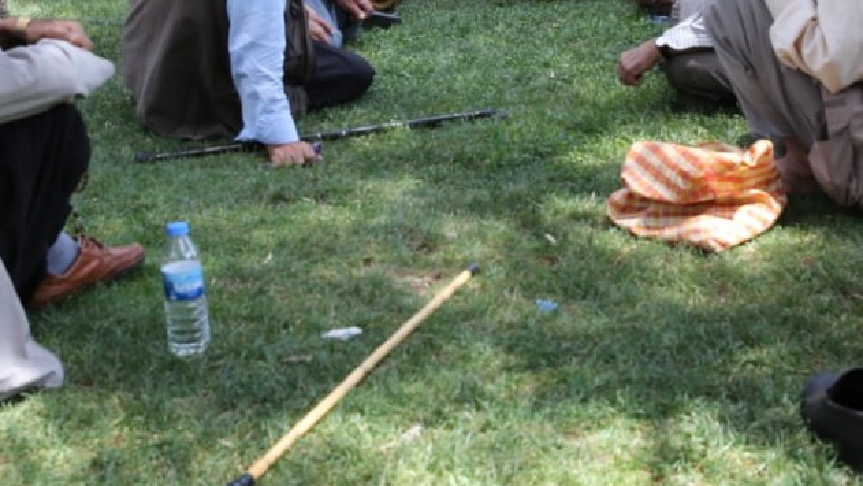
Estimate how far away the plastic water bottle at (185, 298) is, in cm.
363.1
